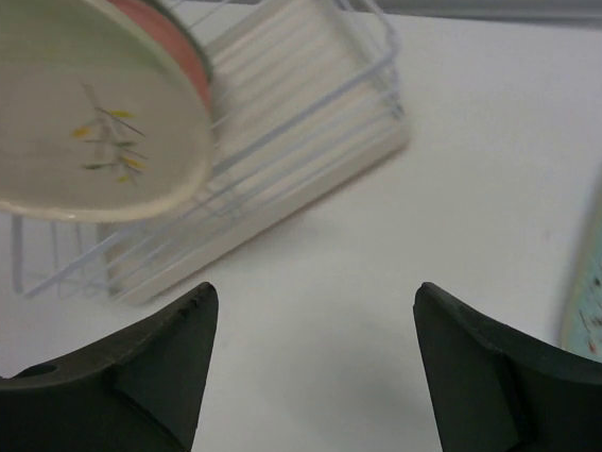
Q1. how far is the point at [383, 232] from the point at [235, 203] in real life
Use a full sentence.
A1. A string stretched from the point at [235, 203] to the point at [383, 232] would measure 180 millimeters.

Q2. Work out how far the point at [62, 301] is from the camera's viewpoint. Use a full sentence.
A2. Looking through the camera, the point at [62, 301] is about 566 millimeters away.

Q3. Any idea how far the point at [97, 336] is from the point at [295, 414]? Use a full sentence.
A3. Going straight from the point at [97, 336] to the point at [295, 414] covers 283 millimeters.

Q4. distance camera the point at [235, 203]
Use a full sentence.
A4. Looking through the camera, the point at [235, 203] is about 487 millimeters away.

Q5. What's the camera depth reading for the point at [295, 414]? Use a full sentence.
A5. The estimated depth of the point at [295, 414] from the camera is 374 millimeters.

